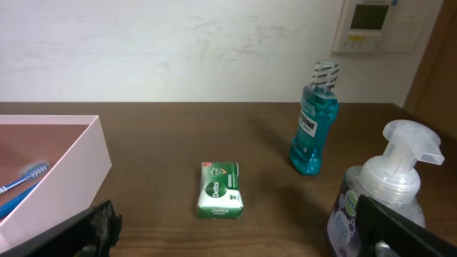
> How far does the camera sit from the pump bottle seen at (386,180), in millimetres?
192 mm
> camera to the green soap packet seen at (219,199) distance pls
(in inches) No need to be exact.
11 in
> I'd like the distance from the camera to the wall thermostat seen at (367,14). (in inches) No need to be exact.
21 in
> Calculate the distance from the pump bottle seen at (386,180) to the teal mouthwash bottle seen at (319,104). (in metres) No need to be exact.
0.16 m
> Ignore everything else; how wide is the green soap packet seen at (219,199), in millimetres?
49 mm
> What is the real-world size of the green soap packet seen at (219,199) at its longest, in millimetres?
79 mm
